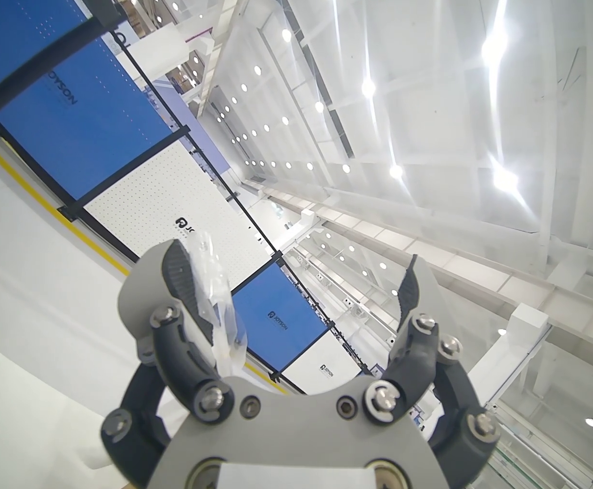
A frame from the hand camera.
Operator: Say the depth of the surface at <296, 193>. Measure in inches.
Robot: 621.5
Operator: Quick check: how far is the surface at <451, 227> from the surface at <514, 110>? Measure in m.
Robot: 4.191
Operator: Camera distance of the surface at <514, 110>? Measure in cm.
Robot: 502.5
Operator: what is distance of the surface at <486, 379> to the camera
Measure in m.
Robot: 5.703
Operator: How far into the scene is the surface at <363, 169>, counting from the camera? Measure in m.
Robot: 10.353
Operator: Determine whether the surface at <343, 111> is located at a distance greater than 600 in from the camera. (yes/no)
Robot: No
